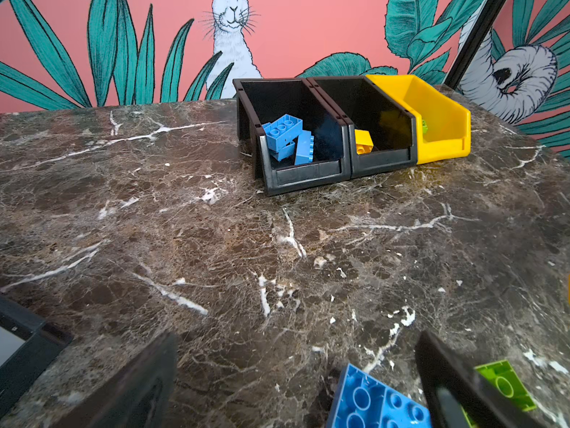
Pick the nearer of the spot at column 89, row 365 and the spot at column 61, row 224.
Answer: The spot at column 89, row 365.
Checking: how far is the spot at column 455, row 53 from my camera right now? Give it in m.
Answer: 0.678 meters.
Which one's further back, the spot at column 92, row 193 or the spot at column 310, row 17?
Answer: The spot at column 310, row 17.
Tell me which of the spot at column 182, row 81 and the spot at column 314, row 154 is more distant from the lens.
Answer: The spot at column 182, row 81.
